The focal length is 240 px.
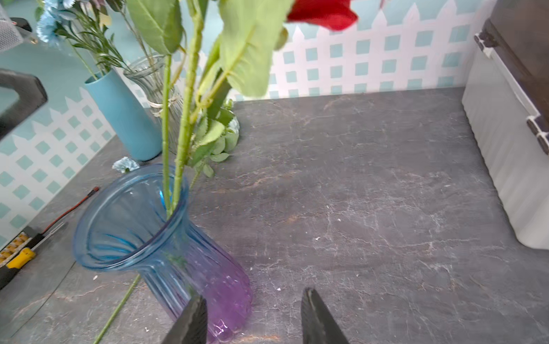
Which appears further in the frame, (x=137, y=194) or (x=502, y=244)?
(x=502, y=244)

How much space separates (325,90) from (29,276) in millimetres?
821

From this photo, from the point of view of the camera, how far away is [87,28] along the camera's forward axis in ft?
1.441

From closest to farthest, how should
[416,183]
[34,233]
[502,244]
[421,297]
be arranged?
[421,297], [502,244], [416,183], [34,233]

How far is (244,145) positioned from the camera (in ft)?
1.936

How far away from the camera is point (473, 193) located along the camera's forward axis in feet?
1.300

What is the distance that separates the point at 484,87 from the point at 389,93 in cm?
20.2

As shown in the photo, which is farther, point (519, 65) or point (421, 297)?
point (519, 65)

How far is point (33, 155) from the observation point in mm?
617

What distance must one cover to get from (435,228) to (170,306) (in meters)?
0.369

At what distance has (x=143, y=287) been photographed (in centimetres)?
37.6

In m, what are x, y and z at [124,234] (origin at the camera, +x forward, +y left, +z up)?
(0.209, 0.144, -0.055)

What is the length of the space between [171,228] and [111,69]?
1.669 ft

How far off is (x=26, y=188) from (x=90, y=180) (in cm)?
18.6

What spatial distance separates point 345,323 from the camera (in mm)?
303

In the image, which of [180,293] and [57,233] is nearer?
[180,293]

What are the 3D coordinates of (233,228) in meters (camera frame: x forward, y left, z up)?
(0.427, 0.078, -0.096)

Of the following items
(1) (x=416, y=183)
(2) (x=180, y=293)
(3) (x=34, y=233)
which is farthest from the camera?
(3) (x=34, y=233)

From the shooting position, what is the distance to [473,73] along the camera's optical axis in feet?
1.585

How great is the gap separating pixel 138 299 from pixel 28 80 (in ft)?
1.120

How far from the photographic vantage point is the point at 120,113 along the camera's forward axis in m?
0.532

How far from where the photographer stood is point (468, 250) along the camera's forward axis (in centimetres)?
34.1

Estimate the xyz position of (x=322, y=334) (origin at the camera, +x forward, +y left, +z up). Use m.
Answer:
(0.072, -0.014, -0.046)
